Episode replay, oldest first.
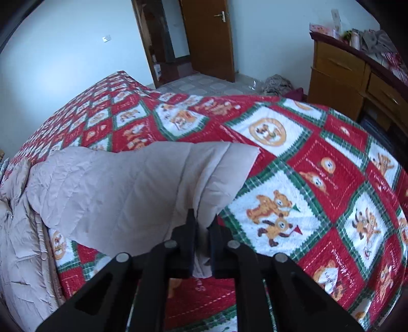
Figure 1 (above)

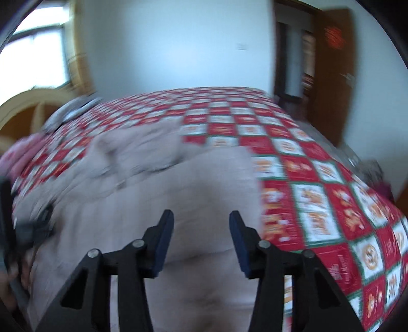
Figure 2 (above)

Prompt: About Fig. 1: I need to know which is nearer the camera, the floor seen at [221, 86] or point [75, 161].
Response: Point [75, 161]

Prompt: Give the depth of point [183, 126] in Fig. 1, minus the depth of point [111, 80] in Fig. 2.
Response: -156.3 cm

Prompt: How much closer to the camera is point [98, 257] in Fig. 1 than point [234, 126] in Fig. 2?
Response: 35.4 cm

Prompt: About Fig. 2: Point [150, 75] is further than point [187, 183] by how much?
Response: Approx. 155.0 cm

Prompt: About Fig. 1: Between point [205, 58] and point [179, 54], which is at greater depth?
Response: Point [179, 54]

